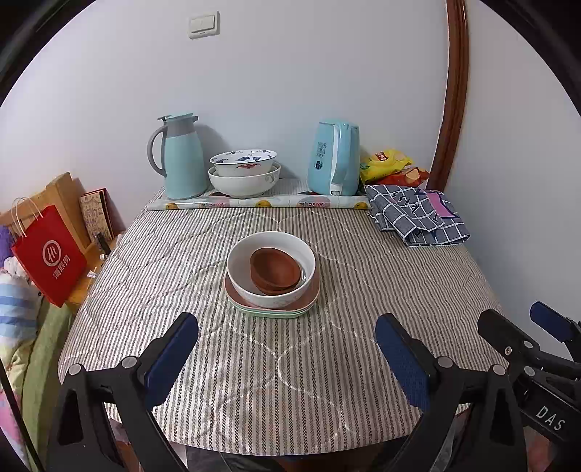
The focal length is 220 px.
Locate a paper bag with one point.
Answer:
(49, 254)

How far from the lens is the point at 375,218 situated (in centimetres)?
51.1

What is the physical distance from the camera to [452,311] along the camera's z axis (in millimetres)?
316

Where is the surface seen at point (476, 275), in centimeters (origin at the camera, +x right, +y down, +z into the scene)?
(45.7, 5.5, 38.9)

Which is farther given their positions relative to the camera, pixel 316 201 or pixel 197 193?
pixel 197 193

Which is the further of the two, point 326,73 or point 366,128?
point 366,128

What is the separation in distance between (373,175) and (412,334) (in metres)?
0.462

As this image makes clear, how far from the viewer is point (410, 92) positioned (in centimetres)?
49.8

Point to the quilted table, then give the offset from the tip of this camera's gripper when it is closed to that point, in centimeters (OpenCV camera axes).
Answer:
(327, 363), offset (5.5, 11.4, 13.8)

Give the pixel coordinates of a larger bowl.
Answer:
(241, 272)

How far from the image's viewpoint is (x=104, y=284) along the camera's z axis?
0.340 metres

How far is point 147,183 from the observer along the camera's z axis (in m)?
0.663

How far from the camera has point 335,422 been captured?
0.207 metres

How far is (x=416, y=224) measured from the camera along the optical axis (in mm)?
439

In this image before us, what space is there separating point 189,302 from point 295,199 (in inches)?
13.46

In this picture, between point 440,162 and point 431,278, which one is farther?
point 440,162

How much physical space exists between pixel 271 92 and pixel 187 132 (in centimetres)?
26.4

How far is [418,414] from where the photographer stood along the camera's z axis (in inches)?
7.90

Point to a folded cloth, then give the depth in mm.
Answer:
(418, 214), 491 mm

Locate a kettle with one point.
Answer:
(334, 160)

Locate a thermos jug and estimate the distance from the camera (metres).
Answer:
[180,156], 0.499 metres

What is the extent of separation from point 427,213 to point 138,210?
38.55 inches

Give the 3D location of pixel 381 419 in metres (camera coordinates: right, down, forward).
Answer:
(0.119, 0.212, 0.204)
